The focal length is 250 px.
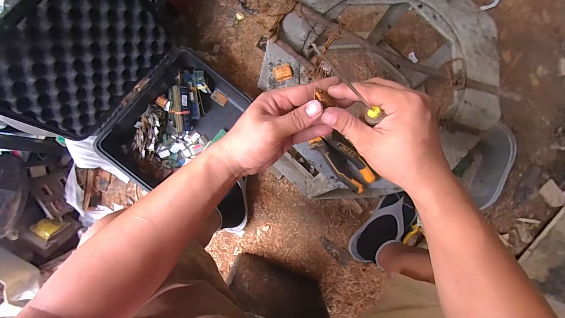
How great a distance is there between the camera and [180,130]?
2.435 ft

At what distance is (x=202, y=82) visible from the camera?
0.72 metres

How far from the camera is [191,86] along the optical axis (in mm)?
756

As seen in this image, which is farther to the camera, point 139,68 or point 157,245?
point 139,68

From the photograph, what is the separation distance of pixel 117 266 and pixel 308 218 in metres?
0.60

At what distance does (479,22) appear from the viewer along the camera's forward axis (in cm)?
43.3

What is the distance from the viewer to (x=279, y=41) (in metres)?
0.42

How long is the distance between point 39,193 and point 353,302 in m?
0.94

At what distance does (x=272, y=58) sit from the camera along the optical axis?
440mm

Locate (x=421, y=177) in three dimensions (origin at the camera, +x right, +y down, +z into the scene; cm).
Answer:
(12.2, 1.6, 22.0)

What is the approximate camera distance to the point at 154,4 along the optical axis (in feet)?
2.48

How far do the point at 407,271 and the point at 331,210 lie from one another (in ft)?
1.16

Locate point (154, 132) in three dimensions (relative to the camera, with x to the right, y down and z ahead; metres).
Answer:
(-0.368, -0.075, 0.721)

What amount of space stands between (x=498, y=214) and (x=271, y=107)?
0.84 meters

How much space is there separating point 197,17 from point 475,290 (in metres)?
0.94

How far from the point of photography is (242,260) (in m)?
0.78

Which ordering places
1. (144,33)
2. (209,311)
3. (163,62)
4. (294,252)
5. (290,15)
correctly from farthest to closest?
(294,252) > (163,62) > (144,33) > (290,15) > (209,311)

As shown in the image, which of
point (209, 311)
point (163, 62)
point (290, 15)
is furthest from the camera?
point (163, 62)

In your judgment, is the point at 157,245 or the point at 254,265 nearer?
the point at 157,245

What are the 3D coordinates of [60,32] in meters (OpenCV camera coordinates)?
(-0.424, -0.241, 0.481)

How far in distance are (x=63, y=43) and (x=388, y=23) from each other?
69.4cm

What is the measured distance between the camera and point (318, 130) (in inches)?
11.29

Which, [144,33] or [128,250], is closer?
[128,250]
